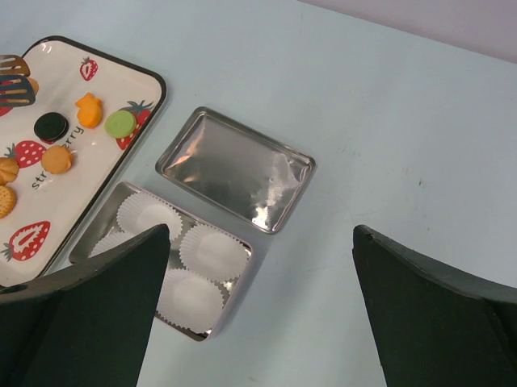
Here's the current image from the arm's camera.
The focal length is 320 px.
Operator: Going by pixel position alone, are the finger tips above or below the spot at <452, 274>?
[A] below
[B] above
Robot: [B] above
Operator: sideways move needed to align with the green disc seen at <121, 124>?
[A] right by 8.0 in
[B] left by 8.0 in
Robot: [B] left by 8.0 in
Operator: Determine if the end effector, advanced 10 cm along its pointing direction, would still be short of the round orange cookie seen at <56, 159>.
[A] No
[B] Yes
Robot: [B] Yes
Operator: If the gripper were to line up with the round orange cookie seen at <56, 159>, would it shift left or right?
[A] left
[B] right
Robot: [A] left
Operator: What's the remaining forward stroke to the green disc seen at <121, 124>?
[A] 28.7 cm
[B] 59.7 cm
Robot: [A] 28.7 cm
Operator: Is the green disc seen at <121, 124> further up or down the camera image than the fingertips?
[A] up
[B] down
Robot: [A] up
